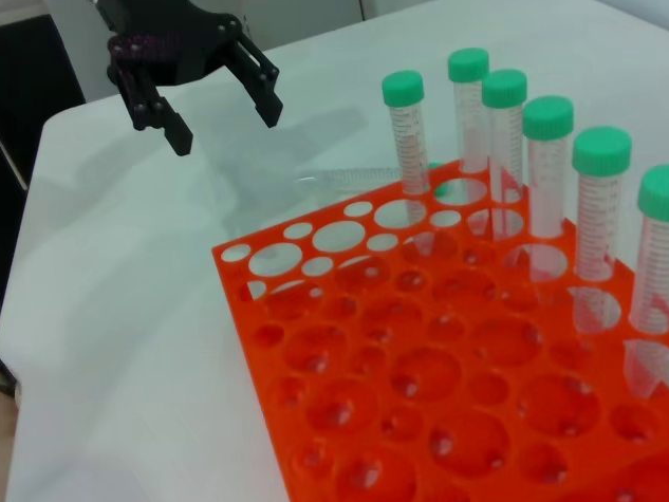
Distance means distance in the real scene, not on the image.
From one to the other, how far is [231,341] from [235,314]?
0.270 feet

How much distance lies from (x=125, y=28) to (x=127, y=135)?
25.4cm

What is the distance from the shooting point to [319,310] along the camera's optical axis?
11.86 inches

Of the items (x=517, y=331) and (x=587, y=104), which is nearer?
(x=517, y=331)

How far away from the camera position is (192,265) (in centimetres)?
45.5

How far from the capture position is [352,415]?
0.877 ft

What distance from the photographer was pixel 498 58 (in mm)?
627

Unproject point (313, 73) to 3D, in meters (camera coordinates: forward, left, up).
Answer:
(0.686, 0.022, 0.190)

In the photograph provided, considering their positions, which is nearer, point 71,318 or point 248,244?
point 248,244

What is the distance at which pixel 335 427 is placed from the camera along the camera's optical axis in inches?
10.28

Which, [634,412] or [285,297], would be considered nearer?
[634,412]

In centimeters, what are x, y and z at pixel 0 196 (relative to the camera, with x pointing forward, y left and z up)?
(135.7, 69.6, 11.5)

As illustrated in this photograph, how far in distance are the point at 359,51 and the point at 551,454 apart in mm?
565

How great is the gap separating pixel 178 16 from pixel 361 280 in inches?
8.74

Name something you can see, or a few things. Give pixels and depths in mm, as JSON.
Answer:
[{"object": "rack", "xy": [313, 420], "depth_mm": 263}]

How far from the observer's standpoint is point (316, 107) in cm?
62.1

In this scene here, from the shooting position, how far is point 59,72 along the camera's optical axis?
1316 mm

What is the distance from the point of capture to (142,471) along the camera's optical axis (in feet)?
1.07
